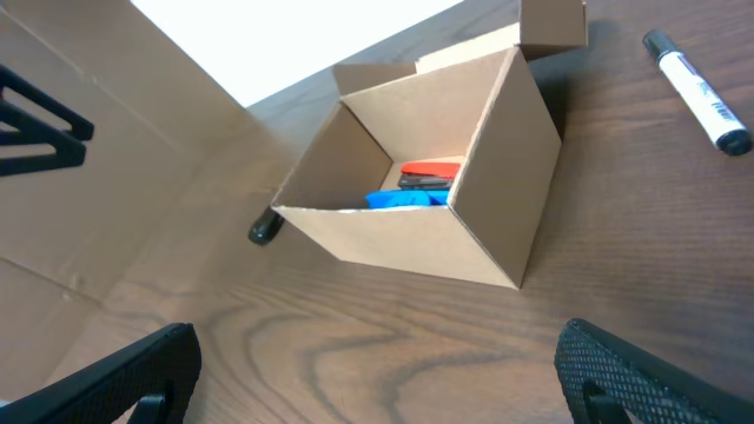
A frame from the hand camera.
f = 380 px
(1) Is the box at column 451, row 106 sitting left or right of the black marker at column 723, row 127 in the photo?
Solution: left
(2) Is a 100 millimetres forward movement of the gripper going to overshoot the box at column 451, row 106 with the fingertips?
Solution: nope
